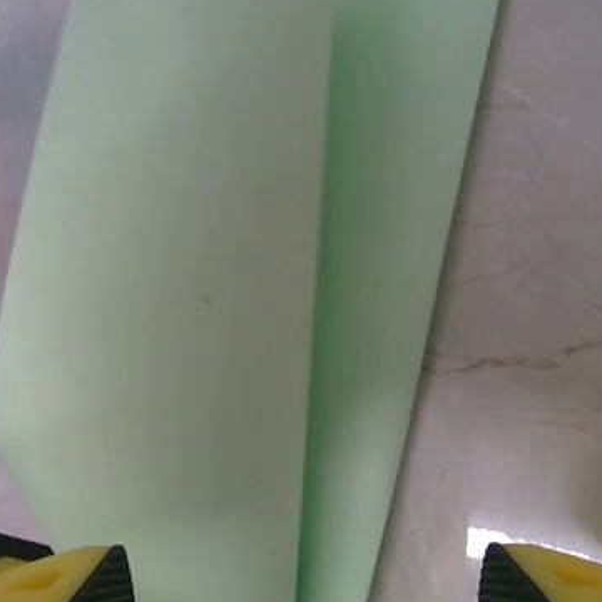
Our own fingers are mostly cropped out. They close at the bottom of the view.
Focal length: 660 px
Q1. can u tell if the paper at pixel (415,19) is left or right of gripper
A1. right

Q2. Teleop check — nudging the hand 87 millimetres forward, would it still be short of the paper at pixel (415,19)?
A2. no

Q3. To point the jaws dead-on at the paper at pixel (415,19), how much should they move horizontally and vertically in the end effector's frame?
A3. right by 18 millimetres, up by 71 millimetres

